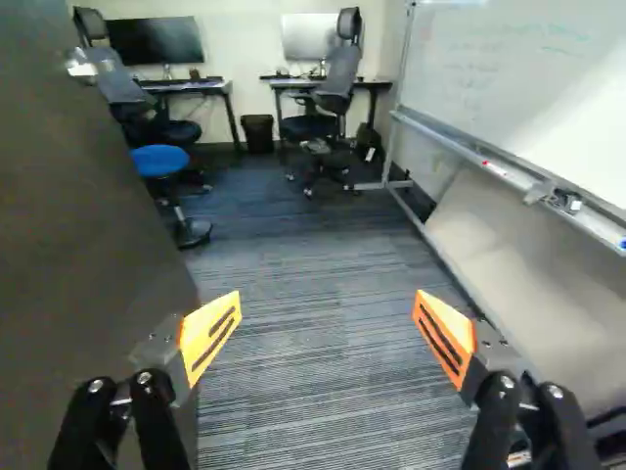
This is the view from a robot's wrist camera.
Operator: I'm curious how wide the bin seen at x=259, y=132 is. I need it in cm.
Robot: Looks like 31.4 centimeters.
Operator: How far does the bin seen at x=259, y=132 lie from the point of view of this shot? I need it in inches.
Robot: 106.8 inches from the camera.
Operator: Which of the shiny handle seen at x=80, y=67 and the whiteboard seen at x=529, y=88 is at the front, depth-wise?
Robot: Should be the shiny handle.
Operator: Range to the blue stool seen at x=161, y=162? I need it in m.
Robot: 1.171 meters.
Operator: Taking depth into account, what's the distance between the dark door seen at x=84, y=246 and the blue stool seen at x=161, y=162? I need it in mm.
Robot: They're about 911 millimeters apart.
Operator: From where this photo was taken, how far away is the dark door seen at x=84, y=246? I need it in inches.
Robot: Roughly 17.4 inches.
